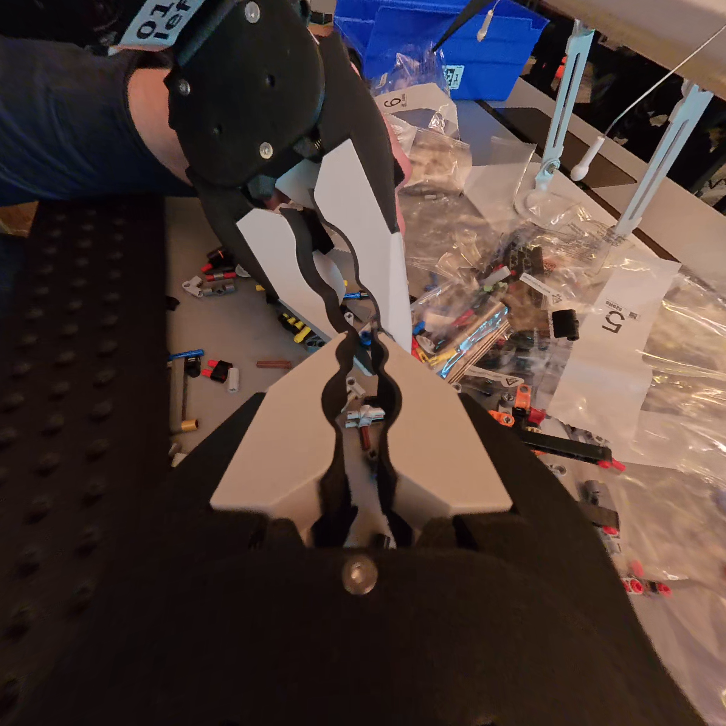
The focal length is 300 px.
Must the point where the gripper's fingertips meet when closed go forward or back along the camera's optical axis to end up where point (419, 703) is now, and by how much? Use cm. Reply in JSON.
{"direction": "back", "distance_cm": 11.5}

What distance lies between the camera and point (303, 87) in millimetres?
118

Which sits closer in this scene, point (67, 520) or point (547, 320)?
point (67, 520)

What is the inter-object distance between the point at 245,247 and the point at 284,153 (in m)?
0.046

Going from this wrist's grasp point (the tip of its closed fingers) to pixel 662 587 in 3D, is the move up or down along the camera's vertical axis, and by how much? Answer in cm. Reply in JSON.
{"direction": "down", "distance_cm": 13.5}

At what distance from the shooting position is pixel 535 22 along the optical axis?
485 millimetres

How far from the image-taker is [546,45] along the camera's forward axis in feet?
6.478

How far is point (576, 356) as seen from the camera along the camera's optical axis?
19.3 centimetres

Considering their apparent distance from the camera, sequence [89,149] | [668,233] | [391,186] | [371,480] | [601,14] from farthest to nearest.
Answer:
[668,233]
[601,14]
[89,149]
[371,480]
[391,186]

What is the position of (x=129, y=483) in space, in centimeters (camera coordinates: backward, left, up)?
(-15.5, 11.9, -6.1)

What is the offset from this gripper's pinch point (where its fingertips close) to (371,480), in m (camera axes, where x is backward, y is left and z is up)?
(-0.036, -0.005, -0.087)

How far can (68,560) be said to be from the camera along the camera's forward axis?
0.136 metres

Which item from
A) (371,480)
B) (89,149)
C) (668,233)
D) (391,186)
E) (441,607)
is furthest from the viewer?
(668,233)

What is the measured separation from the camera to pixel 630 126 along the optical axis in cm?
160.3

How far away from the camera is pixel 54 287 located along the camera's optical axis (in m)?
0.213

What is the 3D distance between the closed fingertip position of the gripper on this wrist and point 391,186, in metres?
0.065

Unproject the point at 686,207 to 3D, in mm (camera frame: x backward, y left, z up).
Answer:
(-413, -439, 210)

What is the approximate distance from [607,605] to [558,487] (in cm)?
2.2

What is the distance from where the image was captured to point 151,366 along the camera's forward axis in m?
0.195

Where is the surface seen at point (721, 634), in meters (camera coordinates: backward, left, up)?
(-0.144, -0.169, -0.128)

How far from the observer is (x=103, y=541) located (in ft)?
0.460

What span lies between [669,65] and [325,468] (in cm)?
33.8

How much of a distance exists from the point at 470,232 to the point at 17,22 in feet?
0.958

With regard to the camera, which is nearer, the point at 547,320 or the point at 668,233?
the point at 547,320

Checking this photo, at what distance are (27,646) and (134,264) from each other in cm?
22.1

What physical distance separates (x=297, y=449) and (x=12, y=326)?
0.246 metres

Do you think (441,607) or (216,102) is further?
(216,102)
